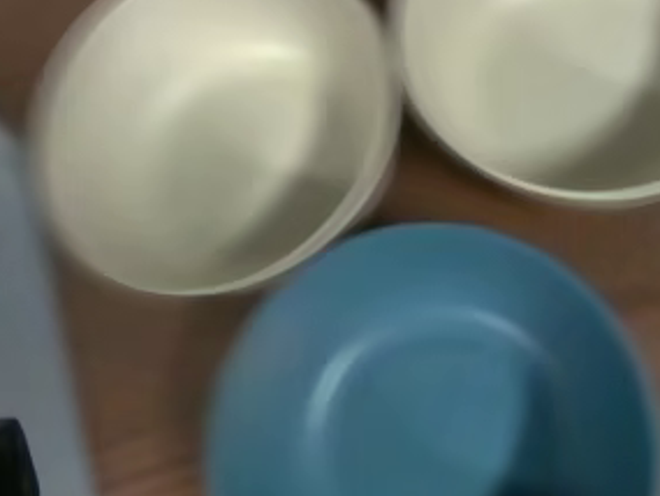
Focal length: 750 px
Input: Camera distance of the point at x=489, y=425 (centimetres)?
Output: Close to 33.4 cm.
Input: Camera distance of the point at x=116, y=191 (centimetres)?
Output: Close to 39.0 cm.
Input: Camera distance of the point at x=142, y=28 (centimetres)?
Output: Close to 38.7 cm.
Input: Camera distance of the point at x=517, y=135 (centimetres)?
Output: Close to 36.4 cm.
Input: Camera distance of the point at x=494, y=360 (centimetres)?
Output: Close to 33.8 cm.
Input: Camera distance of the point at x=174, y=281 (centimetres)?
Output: Close to 35.4 cm.
